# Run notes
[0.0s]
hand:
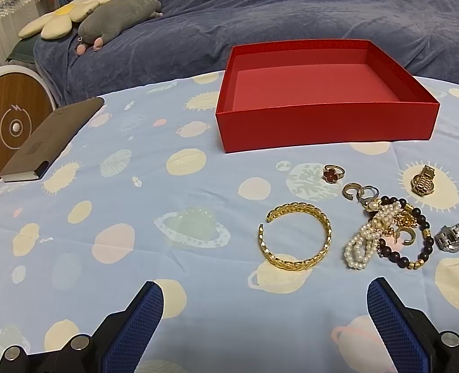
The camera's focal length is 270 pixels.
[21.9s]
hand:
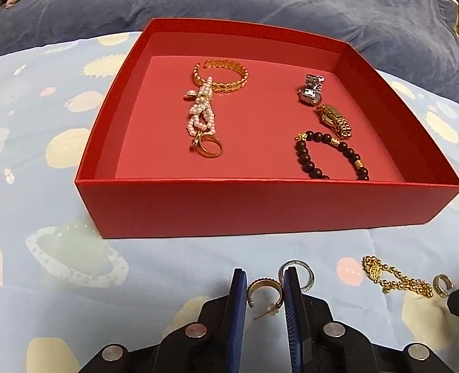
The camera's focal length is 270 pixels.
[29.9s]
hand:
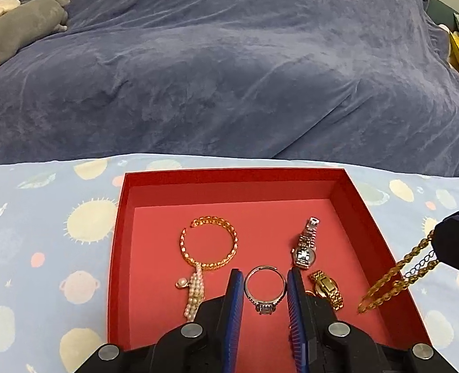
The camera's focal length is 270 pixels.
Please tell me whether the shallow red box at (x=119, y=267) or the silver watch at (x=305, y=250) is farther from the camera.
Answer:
The silver watch.
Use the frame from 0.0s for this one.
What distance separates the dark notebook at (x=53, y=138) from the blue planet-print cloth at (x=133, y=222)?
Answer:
29.1 centimetres.
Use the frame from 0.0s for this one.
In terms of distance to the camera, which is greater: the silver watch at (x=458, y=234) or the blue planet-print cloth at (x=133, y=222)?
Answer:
The blue planet-print cloth.
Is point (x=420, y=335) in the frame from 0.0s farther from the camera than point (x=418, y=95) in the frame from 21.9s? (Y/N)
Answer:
N.
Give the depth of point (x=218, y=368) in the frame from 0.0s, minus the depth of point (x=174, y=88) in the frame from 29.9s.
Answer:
-55.0 centimetres.
